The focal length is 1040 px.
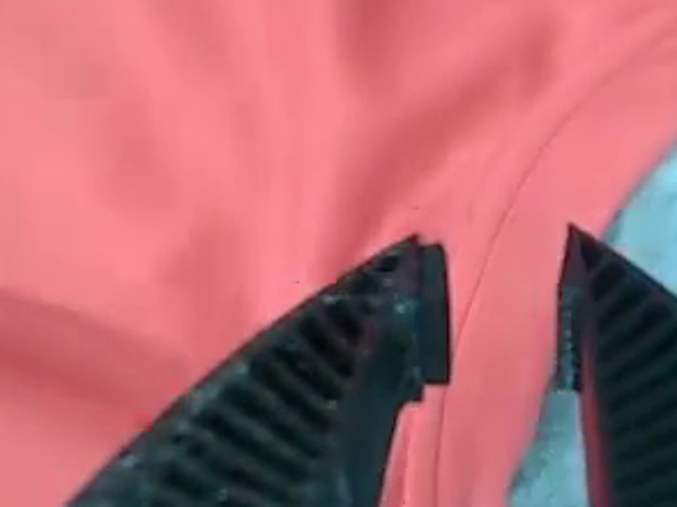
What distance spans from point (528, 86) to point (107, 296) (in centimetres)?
9.6

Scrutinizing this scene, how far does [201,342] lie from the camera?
22.6 centimetres

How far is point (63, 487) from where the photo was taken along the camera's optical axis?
24.2 centimetres

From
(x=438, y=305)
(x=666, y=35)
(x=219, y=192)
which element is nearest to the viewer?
(x=438, y=305)

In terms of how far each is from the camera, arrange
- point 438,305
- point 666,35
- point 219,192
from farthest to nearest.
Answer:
point 219,192
point 666,35
point 438,305

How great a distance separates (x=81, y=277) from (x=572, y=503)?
0.117 m

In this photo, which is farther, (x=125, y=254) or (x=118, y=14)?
(x=125, y=254)

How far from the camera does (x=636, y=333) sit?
0.110m

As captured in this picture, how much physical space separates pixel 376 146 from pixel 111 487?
115 millimetres

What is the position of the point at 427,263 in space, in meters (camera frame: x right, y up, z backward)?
(0.011, -0.001, -0.130)

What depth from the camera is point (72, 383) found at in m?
0.233

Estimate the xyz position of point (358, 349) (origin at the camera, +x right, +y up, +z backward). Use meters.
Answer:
(0.002, -0.010, -0.115)

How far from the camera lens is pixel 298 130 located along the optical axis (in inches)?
7.95

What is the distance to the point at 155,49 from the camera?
0.197 m

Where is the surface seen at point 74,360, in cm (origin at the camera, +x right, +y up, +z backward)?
(-5.4, -2.2, -23.1)

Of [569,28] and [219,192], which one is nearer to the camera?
[569,28]

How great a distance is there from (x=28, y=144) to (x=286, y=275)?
5.5 centimetres

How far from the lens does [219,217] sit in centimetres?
21.2

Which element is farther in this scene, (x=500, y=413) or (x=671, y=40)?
(x=500, y=413)

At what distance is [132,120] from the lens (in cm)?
20.4

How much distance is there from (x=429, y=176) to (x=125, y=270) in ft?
0.213

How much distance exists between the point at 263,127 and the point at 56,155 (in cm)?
4.0

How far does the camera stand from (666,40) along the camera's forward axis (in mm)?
186
